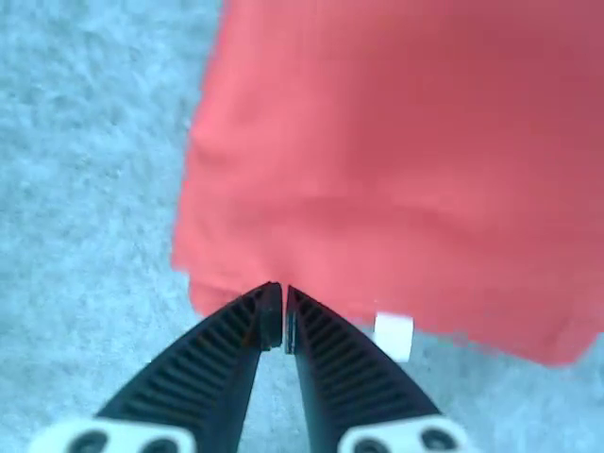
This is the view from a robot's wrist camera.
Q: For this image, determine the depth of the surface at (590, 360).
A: ~0.215 meters
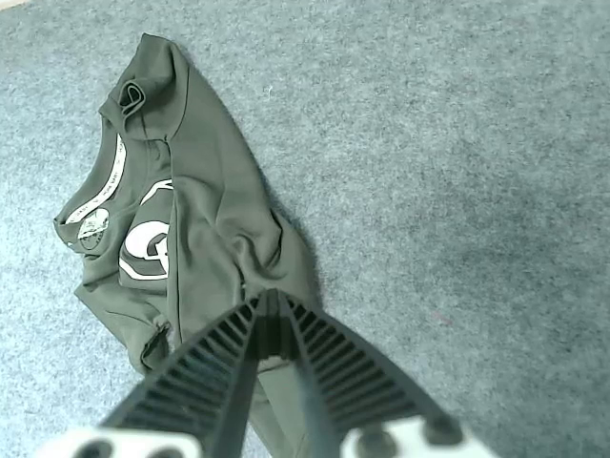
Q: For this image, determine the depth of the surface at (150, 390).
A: ~0.088 meters
